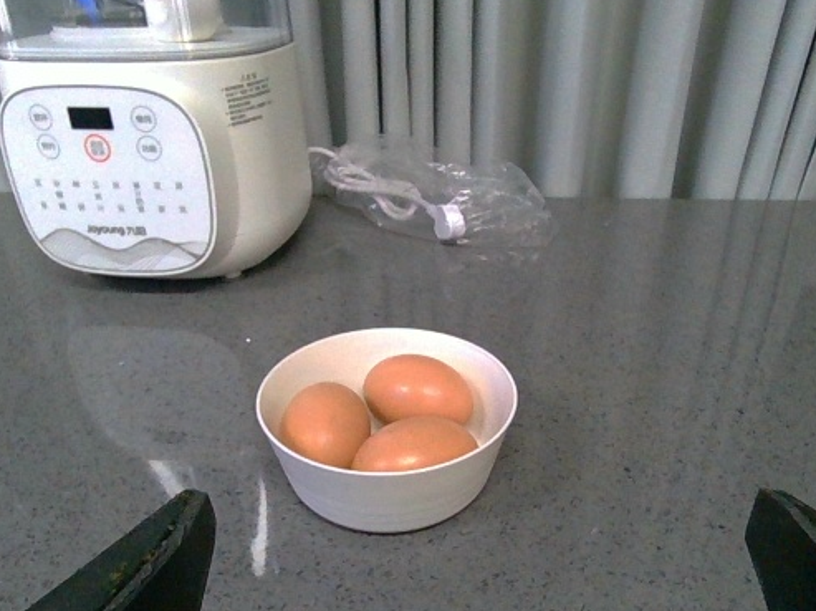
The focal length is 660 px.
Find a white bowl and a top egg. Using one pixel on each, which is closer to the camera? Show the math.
White bowl: pixel (356, 500), depth ≈ 26.6 cm
Top egg: pixel (411, 384), depth ≈ 32.3 cm
Compare the depths: 26.6 < 32.3
Answer: white bowl
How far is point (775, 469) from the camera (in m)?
0.32
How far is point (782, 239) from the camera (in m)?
0.60
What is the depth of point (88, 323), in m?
0.46
